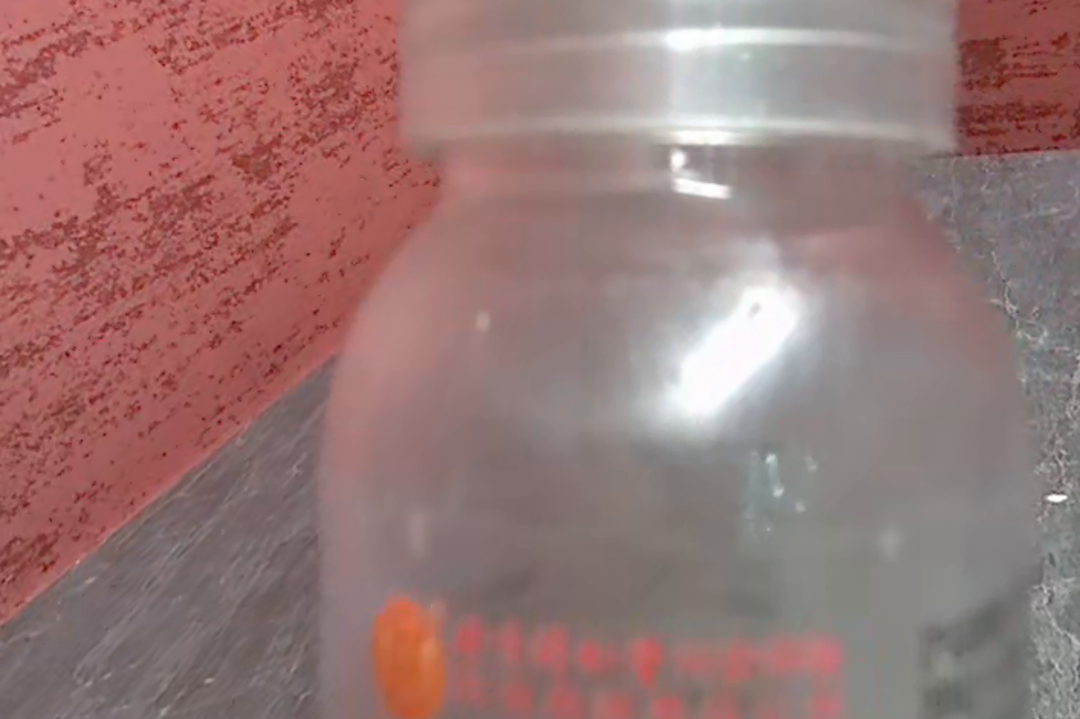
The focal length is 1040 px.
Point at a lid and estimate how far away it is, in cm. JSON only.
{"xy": [642, 2], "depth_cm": 5.8}
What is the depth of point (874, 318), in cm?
6.0
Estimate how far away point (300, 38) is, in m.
0.65
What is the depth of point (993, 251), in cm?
50.2
